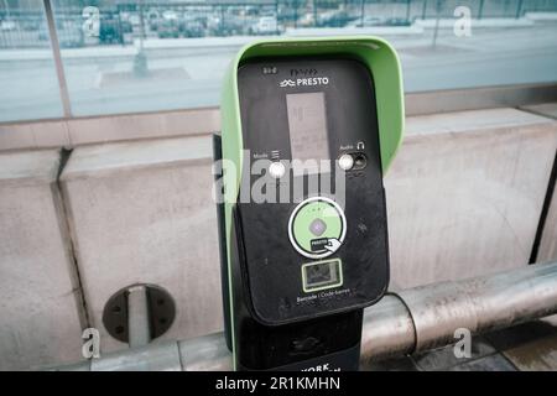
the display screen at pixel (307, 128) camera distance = 84.2 cm
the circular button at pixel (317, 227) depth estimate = 84.7 cm
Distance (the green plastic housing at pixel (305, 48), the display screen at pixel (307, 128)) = 9.2 cm
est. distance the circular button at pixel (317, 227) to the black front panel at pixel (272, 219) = 5.5 cm
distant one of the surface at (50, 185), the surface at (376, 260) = the surface at (50, 185)
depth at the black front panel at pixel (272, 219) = 83.5 cm
